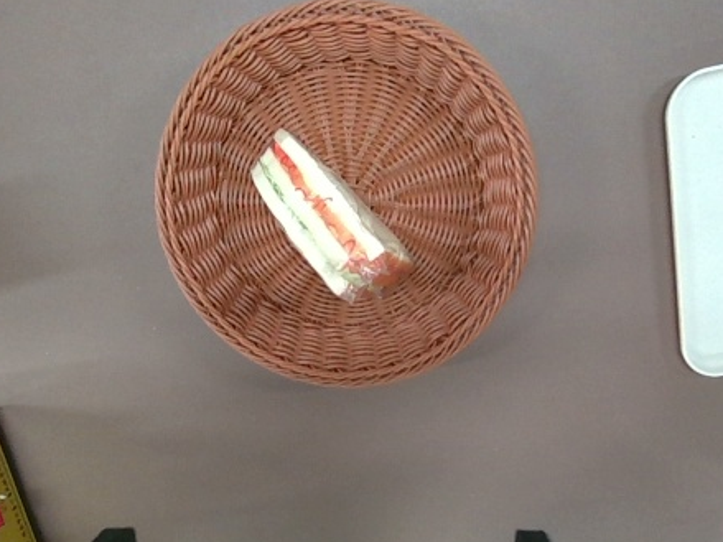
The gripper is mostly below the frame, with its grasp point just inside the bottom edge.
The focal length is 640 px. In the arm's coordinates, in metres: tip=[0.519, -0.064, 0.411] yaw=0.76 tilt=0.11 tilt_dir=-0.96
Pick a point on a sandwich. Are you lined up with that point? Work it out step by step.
Sandwich: at (328, 234)
Going straight down, the gripper lands at: (368, 268)
Offset right in the image ≈ -0.024 m
Offset up in the image ≈ 0.043 m
Image right, in the arm's axes = (cos(yaw), sin(yaw)) = (cos(0.76), sin(0.76)) = (0.725, 0.689)
Image up, in the arm's axes = (-sin(yaw), cos(yaw)) = (-0.689, 0.725)
Move = offset right · image right + offset up · image up = -0.024 · (0.725, 0.689) + 0.043 · (-0.689, 0.725) = (-0.047, 0.015) m
New position = tip + move = (0.519, -0.064) + (-0.047, 0.015) = (0.472, -0.049) m
Distance to move = √((-0.047)² + 0.015²) = 0.049 m
Lined up (within 0.02 m)? 0.049 ≥ 0.02, so no
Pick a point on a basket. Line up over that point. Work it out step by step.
Basket: at (219, 262)
Going straight down, the gripper lands at: (368, 268)
Offset right in the image ≈ -0.123 m
Offset up in the image ≈ 0.010 m
Image right, in the arm's axes = (cos(yaw), sin(yaw)) = (cos(0.76), sin(0.76)) = (0.725, 0.689)
Image up, in the arm's axes = (-sin(yaw), cos(yaw)) = (-0.689, 0.725)
Move = offset right · image right + offset up · image up = -0.123 · (0.725, 0.689) + 0.010 · (-0.689, 0.725) = (-0.096, -0.077) m
New position = tip + move = (0.519, -0.064) + (-0.096, -0.077) = (0.423, -0.141) m
Distance to move = √((-0.096)² + (-0.077)²) = 0.123 m
Lined up to begin with (within 0.02 m)? 0.123 ≥ 0.02, so no
